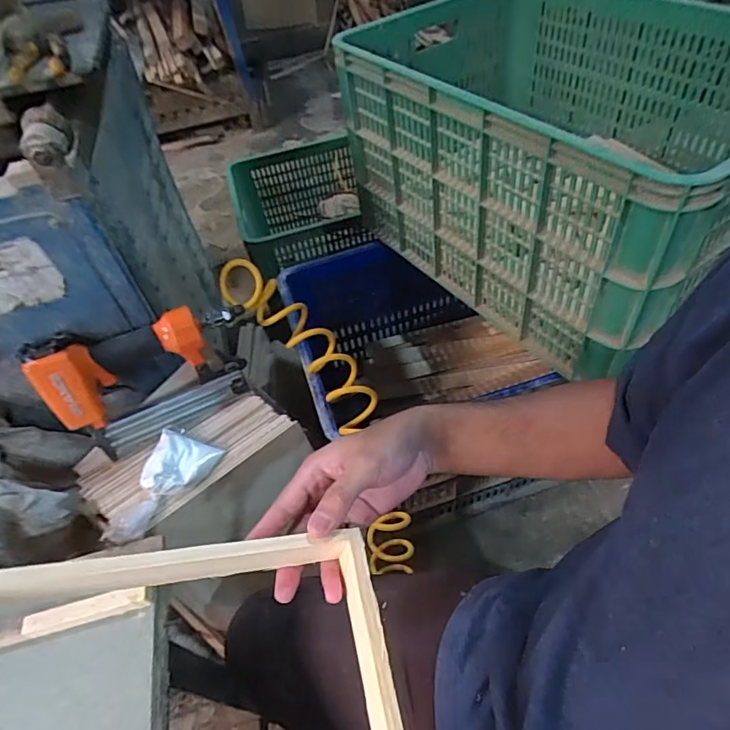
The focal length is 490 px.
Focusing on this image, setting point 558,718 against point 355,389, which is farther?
point 355,389

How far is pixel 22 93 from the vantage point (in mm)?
549

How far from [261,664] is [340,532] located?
0.334 meters

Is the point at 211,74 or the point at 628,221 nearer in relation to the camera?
the point at 628,221

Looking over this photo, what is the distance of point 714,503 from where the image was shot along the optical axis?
22.1 cm

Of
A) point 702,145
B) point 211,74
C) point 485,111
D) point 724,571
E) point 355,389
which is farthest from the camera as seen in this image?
point 211,74

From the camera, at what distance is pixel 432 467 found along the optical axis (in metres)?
0.388

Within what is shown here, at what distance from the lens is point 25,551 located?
65.5 cm

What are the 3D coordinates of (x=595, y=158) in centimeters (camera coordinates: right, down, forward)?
(22.3, -19.4, 47.9)

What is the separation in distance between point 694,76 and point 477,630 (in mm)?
826

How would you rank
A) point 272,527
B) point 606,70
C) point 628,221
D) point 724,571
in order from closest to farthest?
point 724,571, point 272,527, point 628,221, point 606,70

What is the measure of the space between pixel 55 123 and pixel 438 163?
1.466 feet

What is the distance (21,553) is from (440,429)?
611 millimetres

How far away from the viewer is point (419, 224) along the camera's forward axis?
32.52 inches

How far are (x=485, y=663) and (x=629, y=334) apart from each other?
1.258ft

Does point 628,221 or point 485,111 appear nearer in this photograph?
point 628,221

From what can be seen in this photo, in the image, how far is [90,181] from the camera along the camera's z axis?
59.0 centimetres

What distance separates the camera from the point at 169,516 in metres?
0.611

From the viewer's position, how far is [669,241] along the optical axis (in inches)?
18.59

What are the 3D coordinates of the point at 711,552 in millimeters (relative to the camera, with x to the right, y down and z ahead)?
(165, 89, 215)

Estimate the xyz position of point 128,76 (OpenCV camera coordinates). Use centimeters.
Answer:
(-39.7, -48.4, 92.1)

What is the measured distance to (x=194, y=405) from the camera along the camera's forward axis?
2.287 ft

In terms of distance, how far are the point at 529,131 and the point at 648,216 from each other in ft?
0.514
